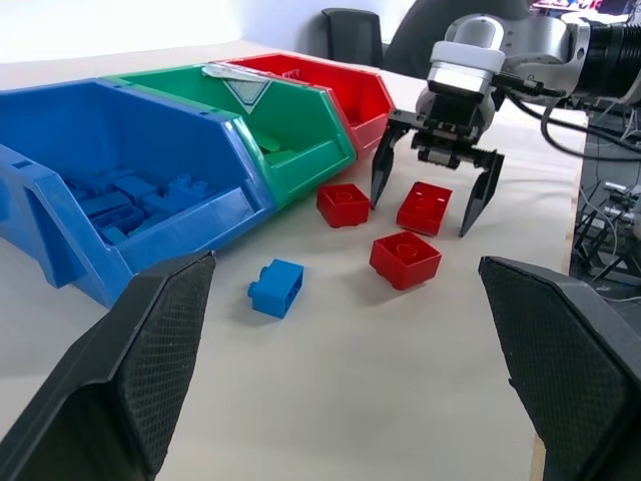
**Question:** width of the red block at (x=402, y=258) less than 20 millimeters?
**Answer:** no

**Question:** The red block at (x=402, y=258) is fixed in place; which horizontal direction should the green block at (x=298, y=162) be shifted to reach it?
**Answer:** right

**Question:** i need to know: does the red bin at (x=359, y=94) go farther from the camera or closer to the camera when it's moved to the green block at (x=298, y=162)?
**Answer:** closer

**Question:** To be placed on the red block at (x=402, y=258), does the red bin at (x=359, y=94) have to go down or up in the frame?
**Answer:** down

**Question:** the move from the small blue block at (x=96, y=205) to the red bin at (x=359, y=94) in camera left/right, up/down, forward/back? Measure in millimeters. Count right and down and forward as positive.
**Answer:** (+193, -143, +186)

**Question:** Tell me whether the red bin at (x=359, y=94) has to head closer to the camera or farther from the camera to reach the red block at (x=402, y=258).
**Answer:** closer

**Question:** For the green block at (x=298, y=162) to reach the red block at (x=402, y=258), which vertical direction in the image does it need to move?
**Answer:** down

